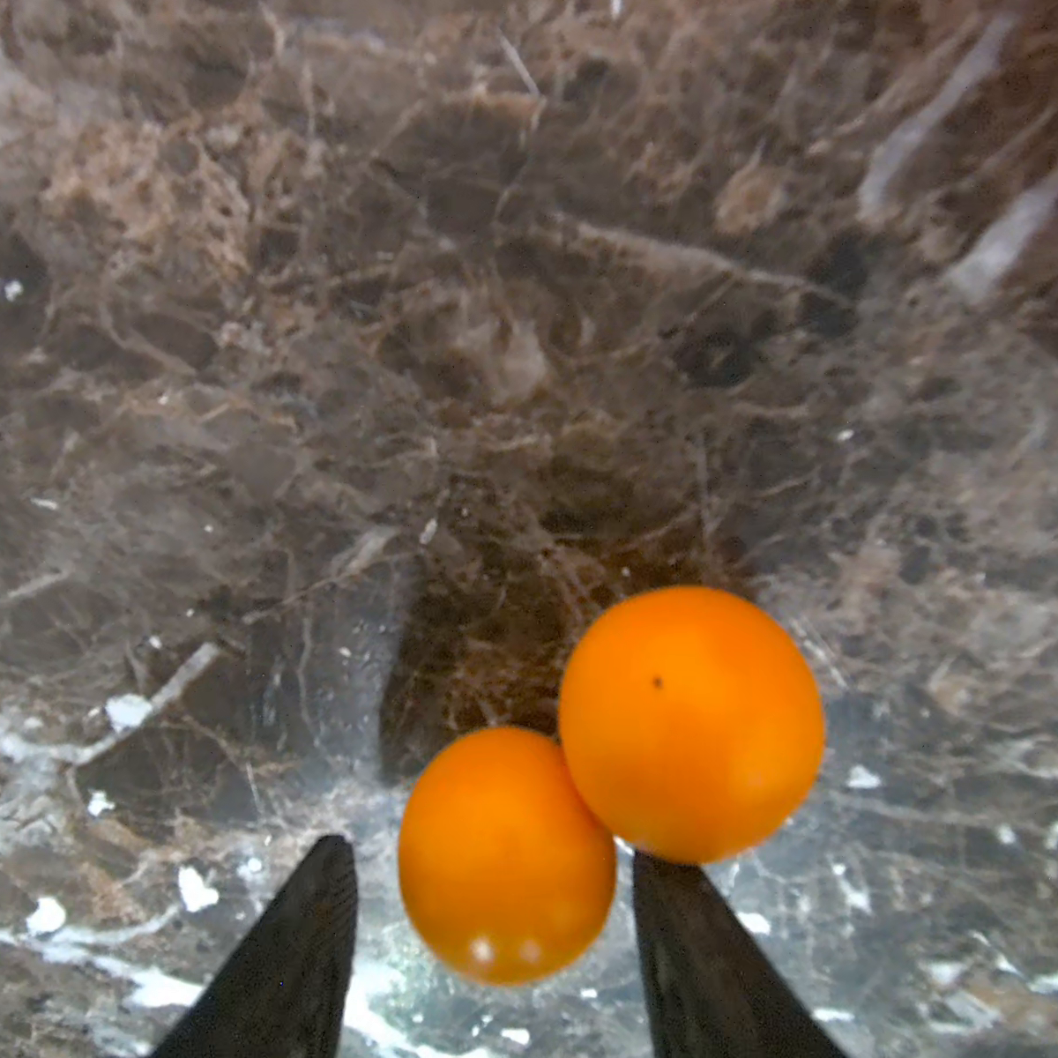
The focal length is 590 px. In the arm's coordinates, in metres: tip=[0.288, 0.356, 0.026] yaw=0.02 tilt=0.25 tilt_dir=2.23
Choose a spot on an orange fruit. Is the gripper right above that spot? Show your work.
Orange fruit: at (507, 853)
Going straight down, the gripper lands at: (499, 865)
Offset right in the picture ≈ 0.002 m
Offset up in the picture ≈ 0.014 m
Picture right, in the arm's axes = (cos(yaw), sin(yaw)) = (cos(0.02), sin(0.02)) = (1.000, 0.020)
Picture up, in the arm's axes = (-sin(yaw), cos(yaw)) = (-0.020, 1.000)
Move = offset right × picture right + offset up × picture up = 0.002 × (1.000, 0.020) + 0.014 × (-0.020, 1.000) = (0.002, 0.014) m
New position = tip + move = (0.288, 0.356) + (0.002, 0.014) = (0.290, 0.370) m
Length of the move = √(0.002² + 0.014²) = 0.014 m
Lined up (within 0.02 m)? 0.014 < 0.02, so yes
